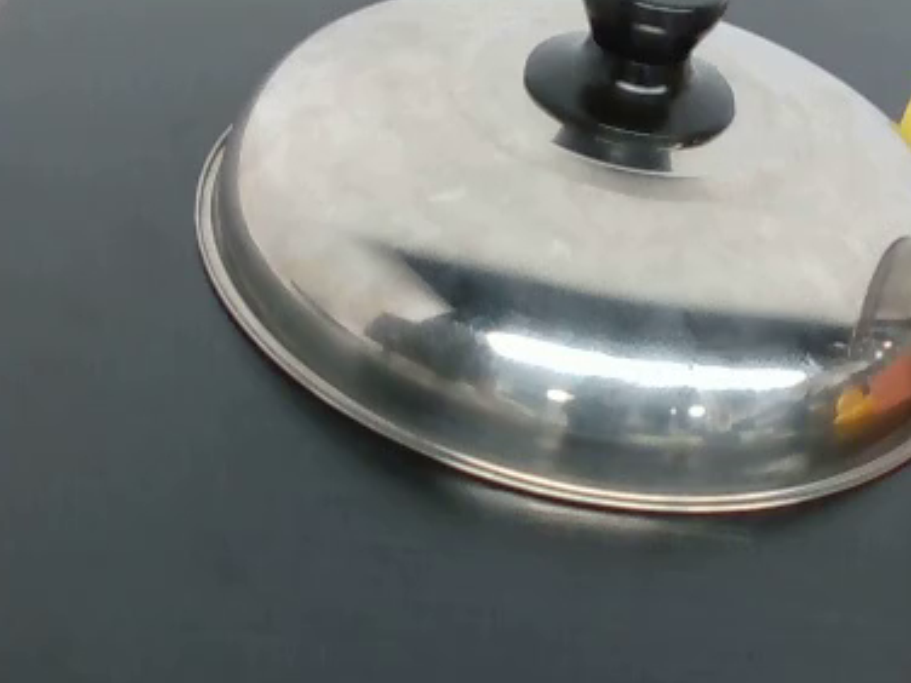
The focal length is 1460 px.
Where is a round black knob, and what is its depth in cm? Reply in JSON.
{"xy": [650, 1], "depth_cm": 35.9}
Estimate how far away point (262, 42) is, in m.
0.502
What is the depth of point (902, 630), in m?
0.334
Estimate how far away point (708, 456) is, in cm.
35.4
